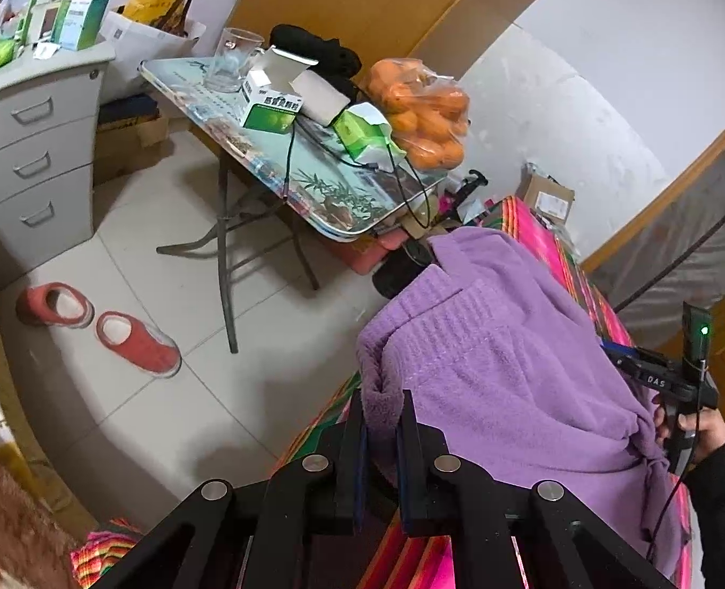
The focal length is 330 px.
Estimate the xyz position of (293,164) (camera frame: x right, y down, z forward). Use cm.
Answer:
(-10.4, -19.4, 46.0)

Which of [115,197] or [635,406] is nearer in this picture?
[635,406]

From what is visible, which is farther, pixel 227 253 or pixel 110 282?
pixel 227 253

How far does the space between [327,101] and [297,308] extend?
652mm

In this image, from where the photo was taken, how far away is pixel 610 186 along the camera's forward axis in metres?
1.043

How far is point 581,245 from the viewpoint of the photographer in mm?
1210

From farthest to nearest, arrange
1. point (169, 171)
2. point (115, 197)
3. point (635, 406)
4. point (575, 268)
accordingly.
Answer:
point (169, 171) → point (115, 197) → point (575, 268) → point (635, 406)

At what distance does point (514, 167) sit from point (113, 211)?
5.098 feet

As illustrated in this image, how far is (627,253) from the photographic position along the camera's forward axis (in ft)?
4.264

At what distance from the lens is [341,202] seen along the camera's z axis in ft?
1.518

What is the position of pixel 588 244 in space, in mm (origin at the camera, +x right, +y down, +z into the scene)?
(982, -236, 1191)

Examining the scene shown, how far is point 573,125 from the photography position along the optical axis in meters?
1.021

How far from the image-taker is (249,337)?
0.897 m

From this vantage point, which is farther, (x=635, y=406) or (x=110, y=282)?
(x=110, y=282)

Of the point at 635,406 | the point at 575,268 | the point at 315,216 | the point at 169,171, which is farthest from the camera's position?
the point at 169,171

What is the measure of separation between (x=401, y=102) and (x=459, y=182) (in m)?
0.811

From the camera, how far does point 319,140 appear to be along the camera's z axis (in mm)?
553

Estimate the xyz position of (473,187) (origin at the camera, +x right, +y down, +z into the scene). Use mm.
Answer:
(468, -466, 1315)

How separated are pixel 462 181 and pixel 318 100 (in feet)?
3.056

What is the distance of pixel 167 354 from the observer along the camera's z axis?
2.268ft

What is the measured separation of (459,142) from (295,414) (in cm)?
81.4

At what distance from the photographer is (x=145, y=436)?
0.585 m

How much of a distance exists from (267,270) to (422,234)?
2.033 ft
